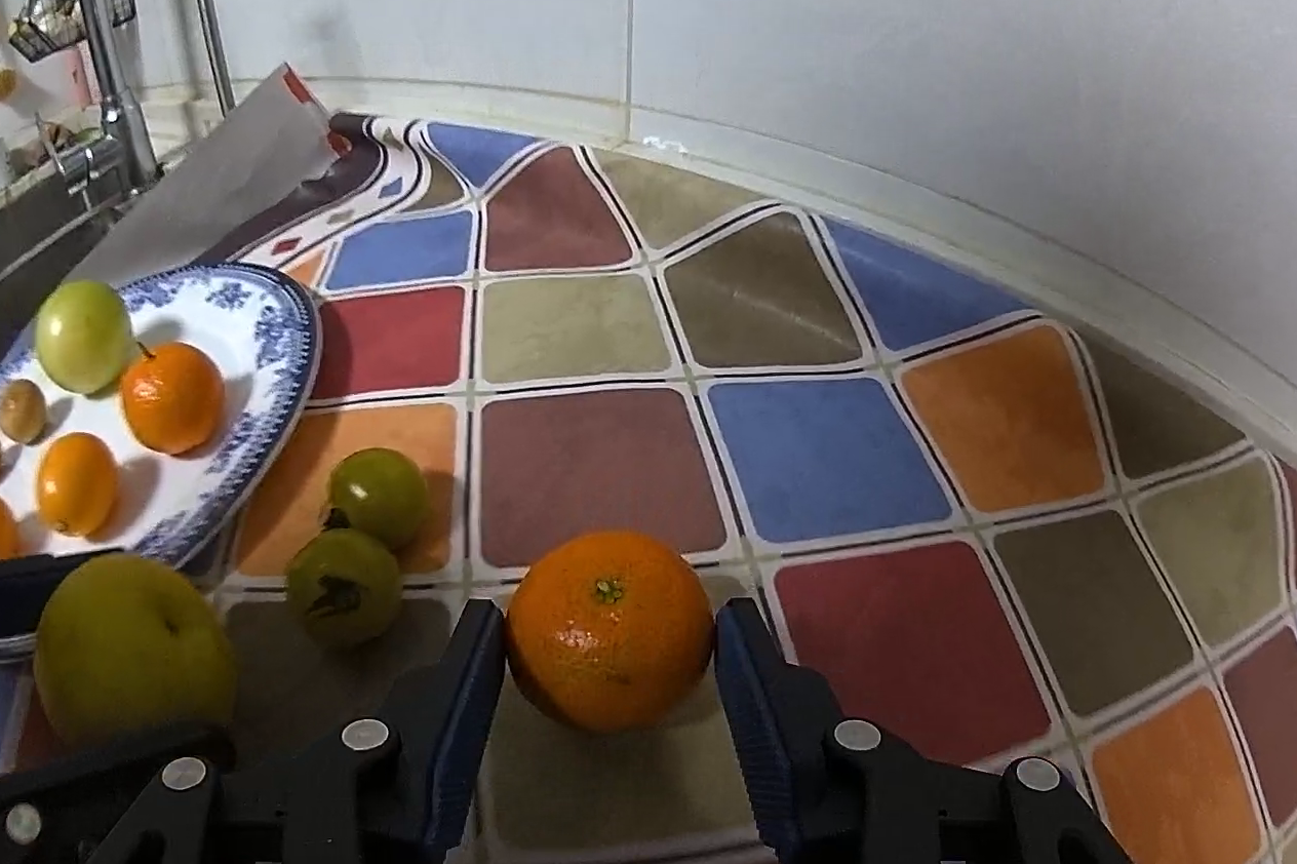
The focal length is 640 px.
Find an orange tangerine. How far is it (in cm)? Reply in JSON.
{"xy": [611, 626], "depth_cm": 10.9}
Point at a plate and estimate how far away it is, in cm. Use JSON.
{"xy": [283, 345], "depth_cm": 22.0}
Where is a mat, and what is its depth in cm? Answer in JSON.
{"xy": [908, 459], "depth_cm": 19.7}
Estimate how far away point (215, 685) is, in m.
0.103
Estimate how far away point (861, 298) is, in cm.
22.3
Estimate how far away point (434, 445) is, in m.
0.199
